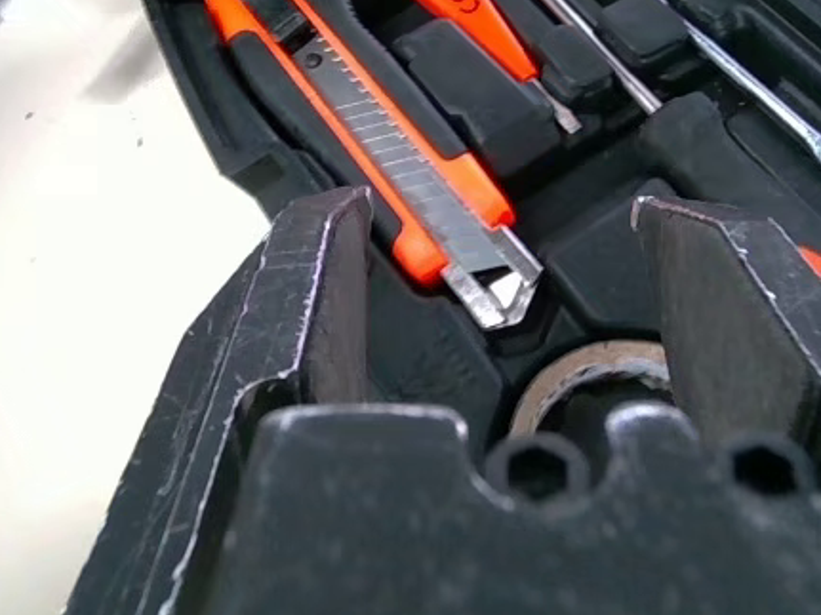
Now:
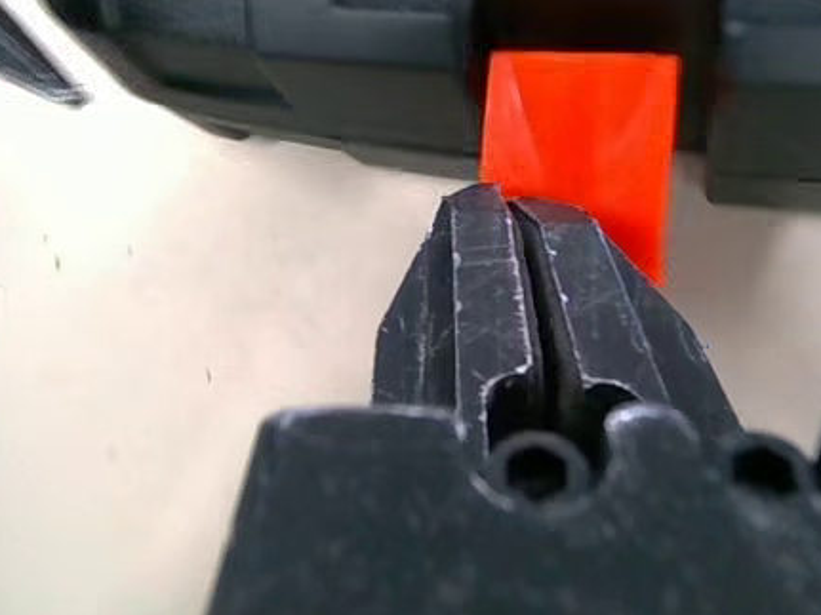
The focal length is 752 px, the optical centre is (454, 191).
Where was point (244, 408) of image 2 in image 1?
hidden
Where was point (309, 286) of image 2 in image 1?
hidden
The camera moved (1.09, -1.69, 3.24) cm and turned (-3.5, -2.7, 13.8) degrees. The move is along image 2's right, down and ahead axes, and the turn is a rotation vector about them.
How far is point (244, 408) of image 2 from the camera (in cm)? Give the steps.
Match in image 1: hidden, so can't triangulate
Depth by eye: about 16.6 cm
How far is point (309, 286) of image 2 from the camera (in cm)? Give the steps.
Match in image 1: hidden, so can't triangulate
Depth by eye: about 17.1 cm
